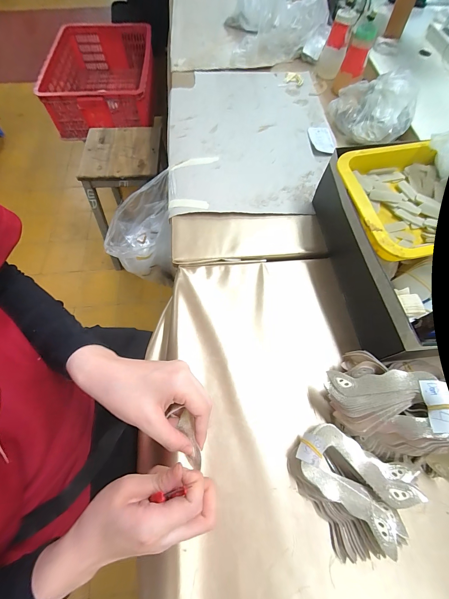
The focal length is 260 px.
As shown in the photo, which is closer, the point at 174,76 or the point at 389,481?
the point at 389,481

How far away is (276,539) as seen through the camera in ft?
0.98

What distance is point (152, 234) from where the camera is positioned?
0.63 m

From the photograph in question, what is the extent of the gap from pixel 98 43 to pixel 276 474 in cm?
171.3

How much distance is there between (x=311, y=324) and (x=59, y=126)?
1268 millimetres

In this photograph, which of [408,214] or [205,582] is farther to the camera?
[408,214]

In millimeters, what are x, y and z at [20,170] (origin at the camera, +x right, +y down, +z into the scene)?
(-1243, -785, 1565)

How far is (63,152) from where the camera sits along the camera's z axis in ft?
5.17

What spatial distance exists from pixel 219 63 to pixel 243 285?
735mm

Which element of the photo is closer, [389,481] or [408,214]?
[389,481]

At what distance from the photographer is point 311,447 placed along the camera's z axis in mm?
317

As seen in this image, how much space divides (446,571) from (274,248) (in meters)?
0.46

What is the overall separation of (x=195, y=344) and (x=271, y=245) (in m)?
0.23

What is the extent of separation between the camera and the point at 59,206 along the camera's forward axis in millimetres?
1447

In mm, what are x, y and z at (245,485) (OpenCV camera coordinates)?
(26, 232, 320)

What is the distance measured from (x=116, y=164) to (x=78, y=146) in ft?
3.17

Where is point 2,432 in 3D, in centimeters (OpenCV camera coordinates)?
(-21.1, 12.6, 24.5)

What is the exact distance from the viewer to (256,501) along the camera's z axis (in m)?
0.31

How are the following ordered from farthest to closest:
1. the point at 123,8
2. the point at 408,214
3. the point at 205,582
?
the point at 123,8
the point at 408,214
the point at 205,582

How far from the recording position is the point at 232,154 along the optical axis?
0.56m

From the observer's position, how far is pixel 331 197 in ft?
1.49

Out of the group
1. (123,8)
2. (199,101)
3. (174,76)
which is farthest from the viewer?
(123,8)

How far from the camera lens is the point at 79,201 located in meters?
1.42
